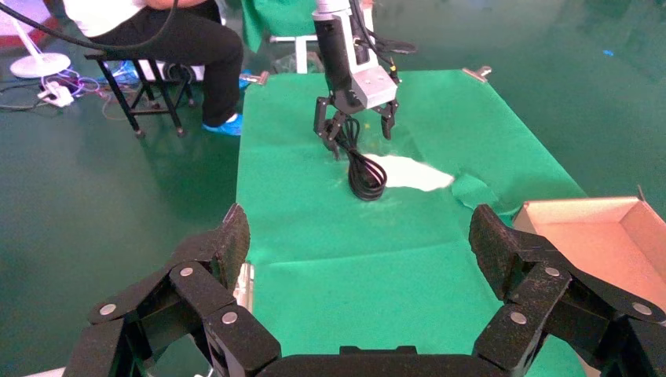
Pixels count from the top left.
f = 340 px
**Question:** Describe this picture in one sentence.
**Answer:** A black gripper in the foreground faces a green-covered table where another robot arm reaches down by a coiled cable, with an open box at the right and a seated person in the background.

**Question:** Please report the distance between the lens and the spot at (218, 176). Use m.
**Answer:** Approximately 1.433 m.

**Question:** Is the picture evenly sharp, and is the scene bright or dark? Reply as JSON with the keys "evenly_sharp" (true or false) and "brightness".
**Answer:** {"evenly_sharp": false, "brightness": "bright"}

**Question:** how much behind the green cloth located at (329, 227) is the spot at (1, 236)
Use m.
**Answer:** Approximately 0.697 m.

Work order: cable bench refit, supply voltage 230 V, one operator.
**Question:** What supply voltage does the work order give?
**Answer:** 230 V

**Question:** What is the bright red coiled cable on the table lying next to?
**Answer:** The coiled cable is black, not red, and it lies next to a white patch on the table.

